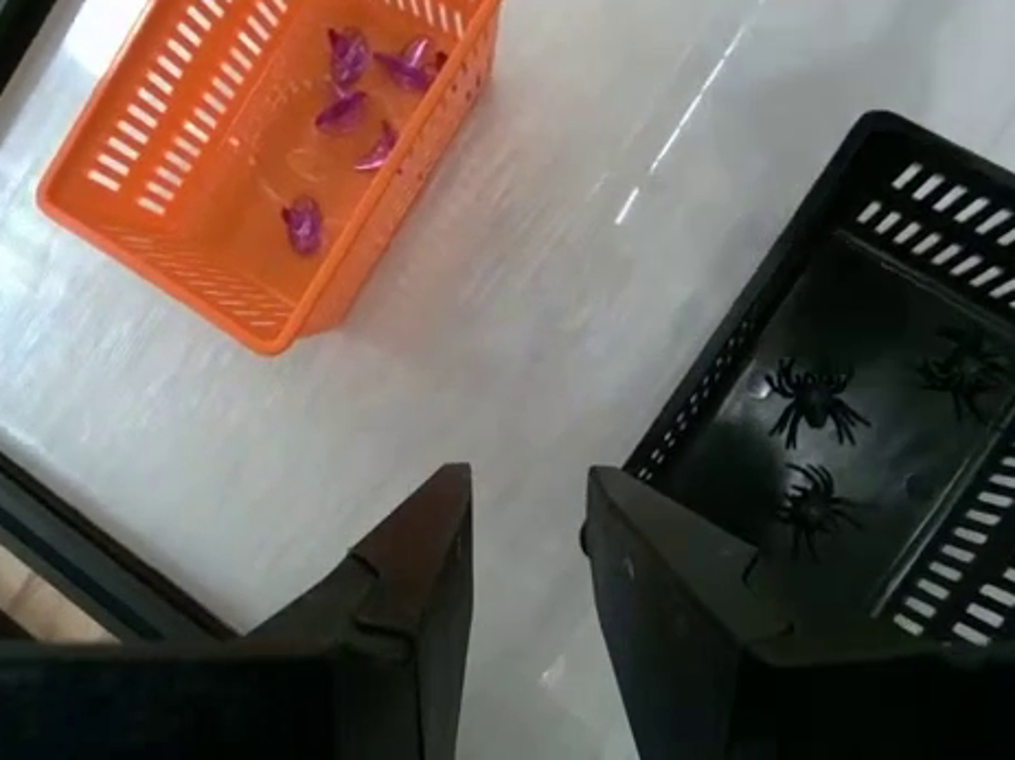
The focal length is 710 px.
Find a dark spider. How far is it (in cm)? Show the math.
Location: (965, 375)
Opposite edges: (951, 394), (986, 336)
Size in the image = √((986 − 951)² + (394 − 336)²) = 68 px
Actual size ≈ 2.3 cm
Depth = focal length × actual size / size in the image = 710 × 2.3 / 68 = 24.0 cm
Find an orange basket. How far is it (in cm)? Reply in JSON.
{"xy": [194, 150], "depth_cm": 29.0}
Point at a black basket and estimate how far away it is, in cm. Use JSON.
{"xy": [945, 281], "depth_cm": 23.8}
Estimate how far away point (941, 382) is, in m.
0.24
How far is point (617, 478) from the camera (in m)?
0.10
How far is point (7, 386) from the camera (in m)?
0.31
